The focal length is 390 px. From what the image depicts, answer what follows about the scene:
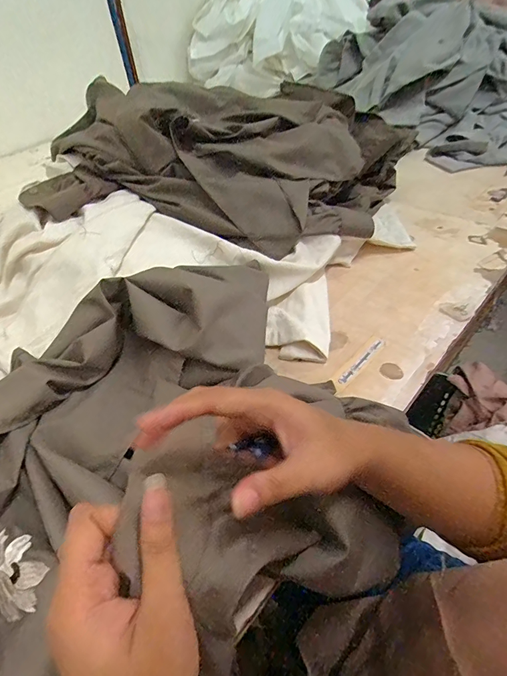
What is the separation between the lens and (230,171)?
564mm

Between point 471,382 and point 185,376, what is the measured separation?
765mm

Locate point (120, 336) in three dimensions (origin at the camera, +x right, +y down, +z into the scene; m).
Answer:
(-0.144, -0.001, 0.418)

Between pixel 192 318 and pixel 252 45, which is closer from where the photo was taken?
pixel 192 318

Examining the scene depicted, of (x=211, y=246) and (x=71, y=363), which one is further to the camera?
(x=211, y=246)

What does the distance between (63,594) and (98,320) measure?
0.29m

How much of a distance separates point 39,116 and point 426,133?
3.345 feet

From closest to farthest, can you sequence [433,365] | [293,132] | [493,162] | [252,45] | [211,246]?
[433,365]
[211,246]
[293,132]
[493,162]
[252,45]

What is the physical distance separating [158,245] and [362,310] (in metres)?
0.30

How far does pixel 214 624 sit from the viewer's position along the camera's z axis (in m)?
0.21

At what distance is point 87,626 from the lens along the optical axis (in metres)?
0.17

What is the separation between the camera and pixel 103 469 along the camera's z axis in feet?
1.15

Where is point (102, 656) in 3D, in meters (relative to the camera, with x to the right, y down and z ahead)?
(-0.067, 0.142, 0.172)

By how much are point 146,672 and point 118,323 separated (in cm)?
30.8

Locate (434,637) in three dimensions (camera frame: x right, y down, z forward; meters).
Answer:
(0.127, 0.211, 0.273)

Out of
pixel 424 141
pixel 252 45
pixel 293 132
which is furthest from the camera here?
pixel 252 45

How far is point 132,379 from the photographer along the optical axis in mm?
421

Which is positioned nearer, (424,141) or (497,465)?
(497,465)

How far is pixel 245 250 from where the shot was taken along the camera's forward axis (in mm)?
523

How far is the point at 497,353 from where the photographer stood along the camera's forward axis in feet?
4.38

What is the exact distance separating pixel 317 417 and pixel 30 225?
0.47 meters

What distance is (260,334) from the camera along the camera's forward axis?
44.1cm

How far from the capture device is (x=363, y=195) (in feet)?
2.20
